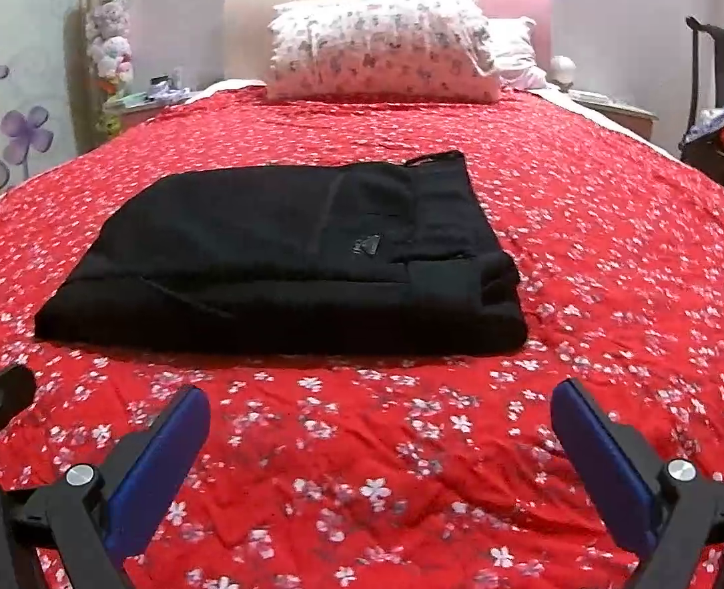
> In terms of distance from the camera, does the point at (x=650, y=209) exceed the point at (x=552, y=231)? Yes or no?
Yes.
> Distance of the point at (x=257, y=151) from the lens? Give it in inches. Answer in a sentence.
Along the camera's viewing axis, the point at (x=257, y=151) is 26.4 inches out.
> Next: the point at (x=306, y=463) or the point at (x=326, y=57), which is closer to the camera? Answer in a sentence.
Of the point at (x=306, y=463) and the point at (x=326, y=57), the camera is closer to the point at (x=306, y=463).
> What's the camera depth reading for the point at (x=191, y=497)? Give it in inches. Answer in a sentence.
Seen from the camera, the point at (x=191, y=497) lies at a depth of 5.6 inches.
